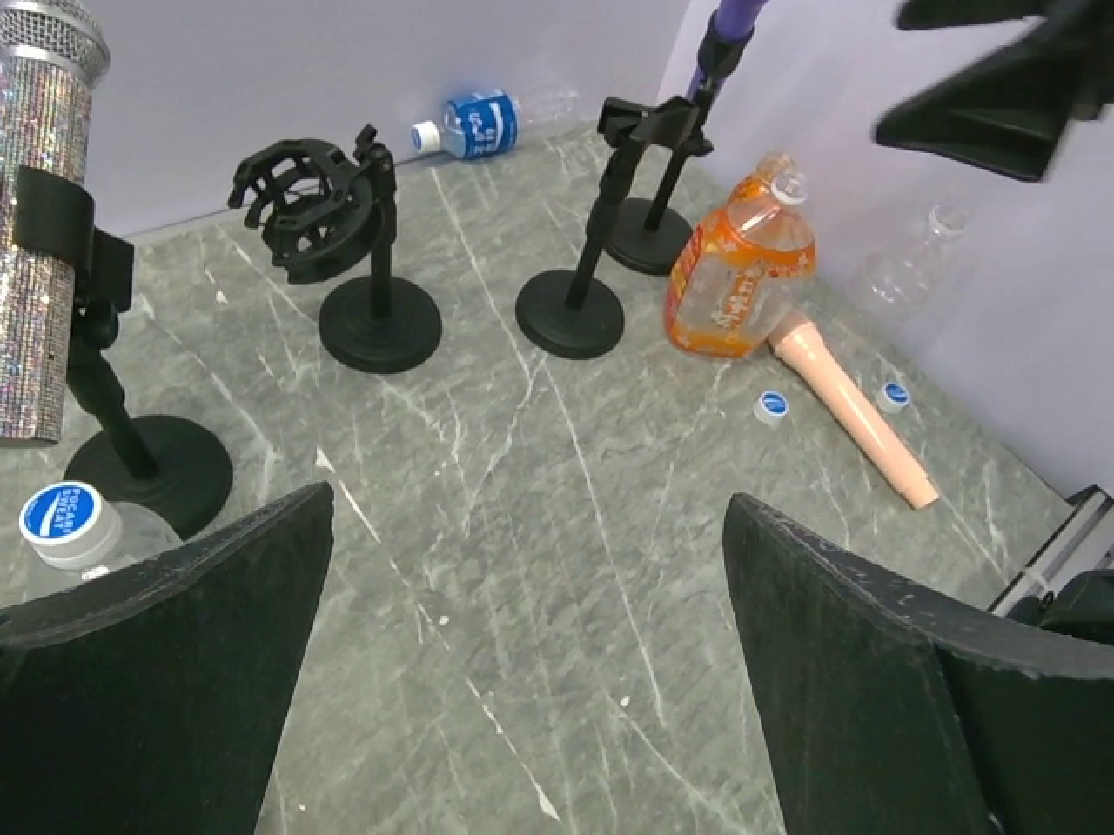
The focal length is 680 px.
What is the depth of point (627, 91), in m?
0.914
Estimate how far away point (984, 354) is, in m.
0.738
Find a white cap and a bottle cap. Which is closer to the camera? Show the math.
White cap: at (67, 521), depth ≈ 27.2 cm
Bottle cap: at (423, 134), depth ≈ 74.1 cm
Comparison: 27.2 < 74.1
Answer: white cap
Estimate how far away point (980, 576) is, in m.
0.614
